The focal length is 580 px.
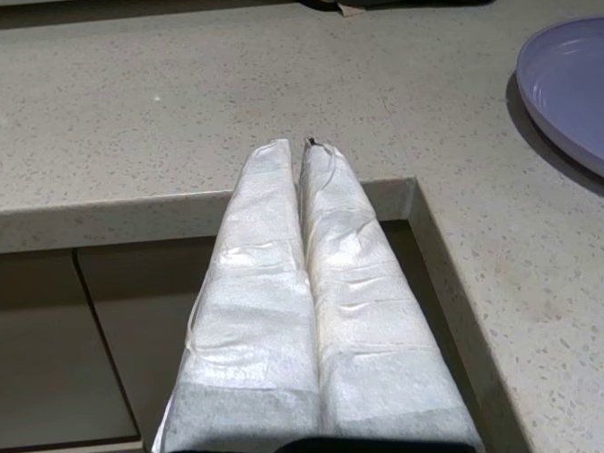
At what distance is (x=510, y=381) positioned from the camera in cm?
26.9

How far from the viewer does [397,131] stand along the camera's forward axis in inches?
14.82

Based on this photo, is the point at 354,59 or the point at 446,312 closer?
the point at 446,312

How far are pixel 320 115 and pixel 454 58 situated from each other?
0.392 ft

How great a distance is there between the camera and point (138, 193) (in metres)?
0.33

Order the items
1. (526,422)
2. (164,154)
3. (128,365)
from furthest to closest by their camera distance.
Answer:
(128,365) > (164,154) > (526,422)

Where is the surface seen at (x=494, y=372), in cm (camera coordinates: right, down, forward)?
(8.3, 6.3, 26.5)

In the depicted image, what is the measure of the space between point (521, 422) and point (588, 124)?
21.6 centimetres

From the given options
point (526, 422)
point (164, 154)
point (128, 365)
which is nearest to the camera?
point (526, 422)

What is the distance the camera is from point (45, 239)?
337mm

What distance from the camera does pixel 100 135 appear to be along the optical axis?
37.1 cm

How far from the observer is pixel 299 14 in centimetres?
47.5

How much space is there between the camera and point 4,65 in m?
0.42

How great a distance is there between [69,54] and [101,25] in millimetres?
46

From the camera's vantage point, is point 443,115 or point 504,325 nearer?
point 504,325

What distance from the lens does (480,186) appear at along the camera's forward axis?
0.34 m

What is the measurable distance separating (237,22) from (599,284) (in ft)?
1.06

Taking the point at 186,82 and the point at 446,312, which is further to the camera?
the point at 186,82

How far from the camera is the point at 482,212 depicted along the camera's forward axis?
0.33 metres

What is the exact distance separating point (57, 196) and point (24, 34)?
8.17 inches

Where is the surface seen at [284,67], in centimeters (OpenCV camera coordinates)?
(-1.5, -11.8, 42.4)

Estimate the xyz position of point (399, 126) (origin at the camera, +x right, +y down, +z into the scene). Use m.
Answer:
(0.062, -0.065, 0.379)

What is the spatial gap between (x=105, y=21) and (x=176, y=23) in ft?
0.21
